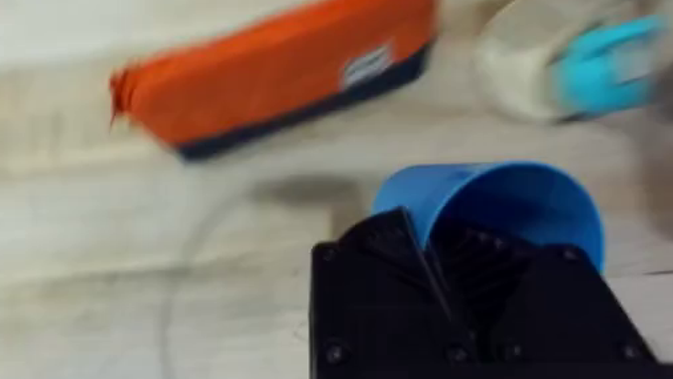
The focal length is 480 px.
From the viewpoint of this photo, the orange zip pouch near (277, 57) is 307 millimetres away.
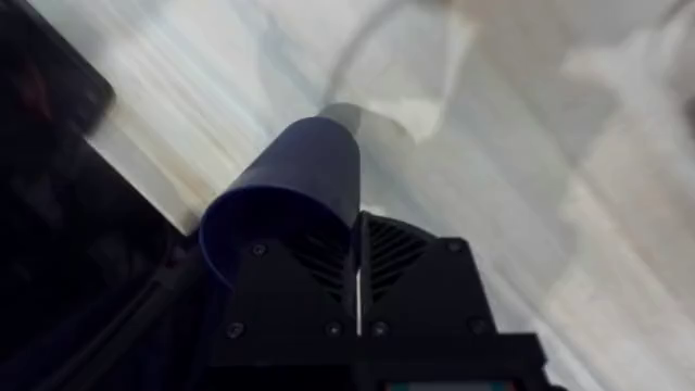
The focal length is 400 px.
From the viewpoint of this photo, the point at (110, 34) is 312 millimetres away.
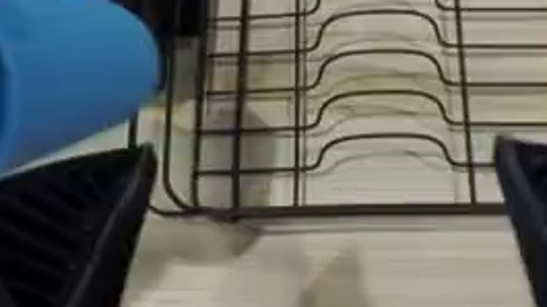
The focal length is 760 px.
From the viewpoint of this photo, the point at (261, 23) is 519 millimetres away.
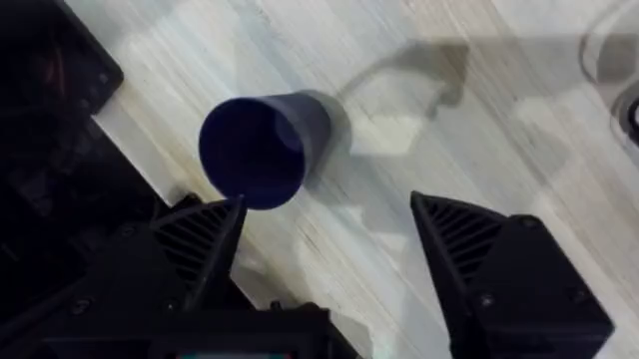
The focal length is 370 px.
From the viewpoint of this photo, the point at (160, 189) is 393 millimetres away.
